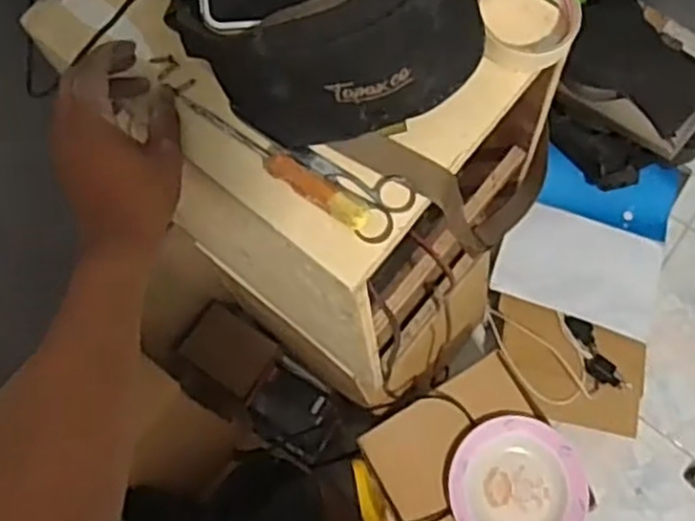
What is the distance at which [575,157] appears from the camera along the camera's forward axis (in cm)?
145.4

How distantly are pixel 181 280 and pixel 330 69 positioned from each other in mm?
878

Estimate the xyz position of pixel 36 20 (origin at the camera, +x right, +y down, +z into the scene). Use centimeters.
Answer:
(-25.2, -19.6, 60.7)

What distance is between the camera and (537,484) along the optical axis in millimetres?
1142

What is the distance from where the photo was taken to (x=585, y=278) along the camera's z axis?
138.2 centimetres

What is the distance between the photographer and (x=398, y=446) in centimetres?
117.4

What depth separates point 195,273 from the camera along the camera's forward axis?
4.343ft

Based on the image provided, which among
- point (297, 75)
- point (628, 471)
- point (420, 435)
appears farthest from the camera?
point (628, 471)

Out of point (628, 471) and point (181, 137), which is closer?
point (181, 137)

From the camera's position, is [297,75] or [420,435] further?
[420,435]

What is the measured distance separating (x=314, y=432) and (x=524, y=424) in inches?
15.13

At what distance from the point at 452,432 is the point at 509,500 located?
121 millimetres

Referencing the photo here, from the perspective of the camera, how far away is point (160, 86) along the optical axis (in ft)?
1.86

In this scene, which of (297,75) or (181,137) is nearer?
(297,75)

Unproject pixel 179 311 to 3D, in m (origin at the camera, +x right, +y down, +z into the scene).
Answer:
(-0.279, 0.079, 1.304)

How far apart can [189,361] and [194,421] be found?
0.16m

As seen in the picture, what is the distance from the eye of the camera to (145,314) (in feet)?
4.17

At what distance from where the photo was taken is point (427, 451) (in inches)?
45.91

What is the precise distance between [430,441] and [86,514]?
0.82 m

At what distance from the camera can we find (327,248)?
54.0cm

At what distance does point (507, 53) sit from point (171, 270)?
2.855ft

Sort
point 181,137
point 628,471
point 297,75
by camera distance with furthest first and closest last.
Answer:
point 628,471 > point 181,137 > point 297,75

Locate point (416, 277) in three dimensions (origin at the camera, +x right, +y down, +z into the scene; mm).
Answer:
(70, 15, 767)
